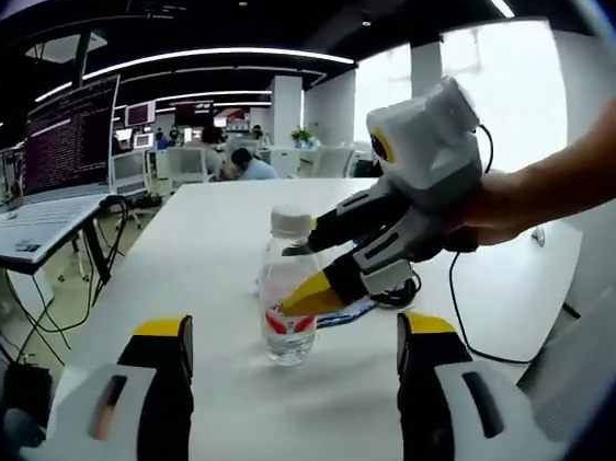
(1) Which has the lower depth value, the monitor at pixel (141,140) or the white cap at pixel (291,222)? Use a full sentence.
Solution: For the monitor at pixel (141,140) versus the white cap at pixel (291,222), closer to the camera is the white cap.
